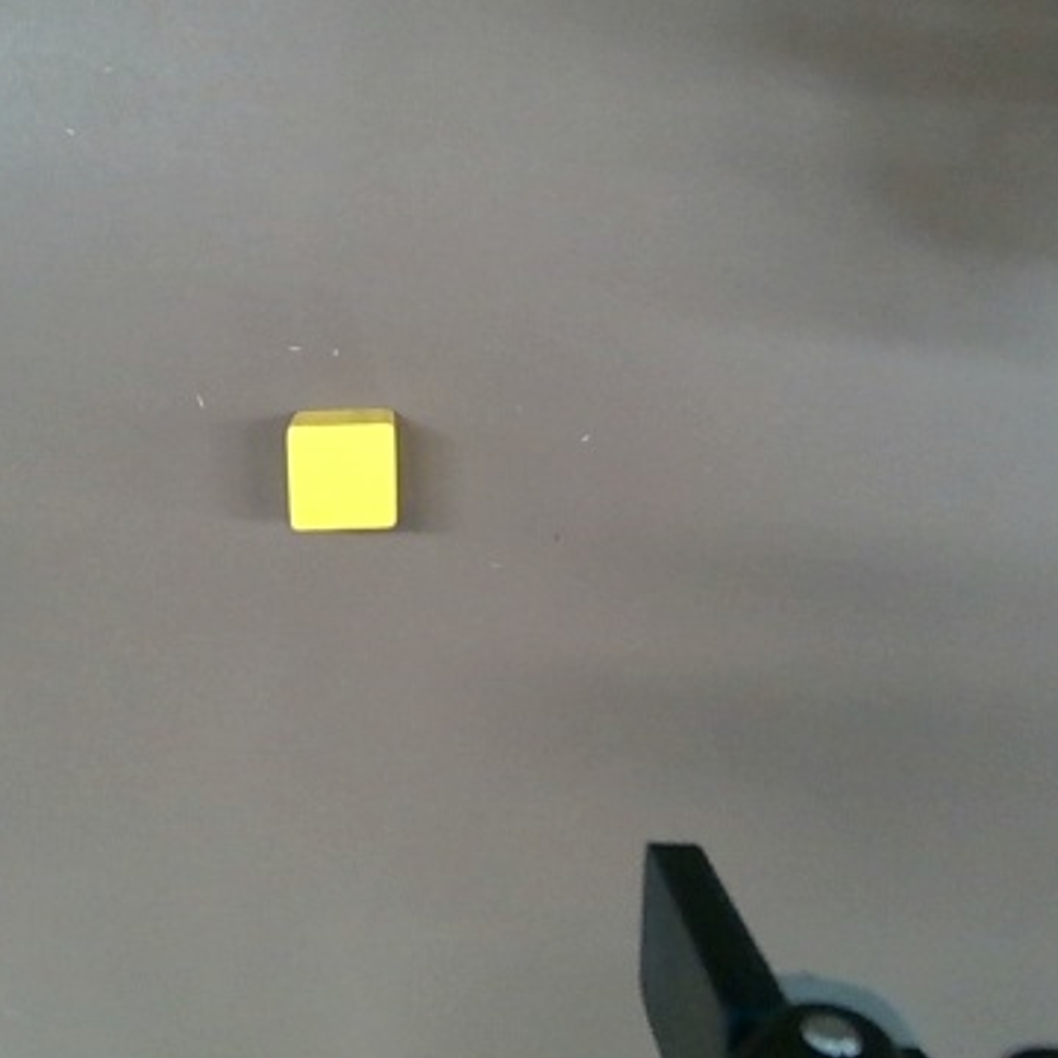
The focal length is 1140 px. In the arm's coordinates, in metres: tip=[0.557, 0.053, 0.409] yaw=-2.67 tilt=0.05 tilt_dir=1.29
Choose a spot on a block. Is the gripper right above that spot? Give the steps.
Block: at (345, 474)
Where the gripper would land: (392, 467)
Offset right in the image ≈ -0.022 m
Offset up in the image ≈ -0.003 m
Image right, in the arm's axes = (cos(yaw), sin(yaw)) = (cos(-2.67), sin(-2.67)) = (-0.891, -0.454)
Image up, in the arm's axes = (-sin(yaw), cos(yaw)) = (0.454, -0.891)
Move = offset right × image right + offset up × image up = -0.022 × (-0.891, -0.454) + (-0.003) × (0.454, -0.891) = (0.018, 0.013) m
Goal = tip + move = (0.557, 0.053) + (0.018, 0.013) = (0.575, 0.066) m
Distance to move = √(0.018² + 0.013²) = 0.022 m
Lined up (within 0.02 m)? 0.022 ≥ 0.02, so no
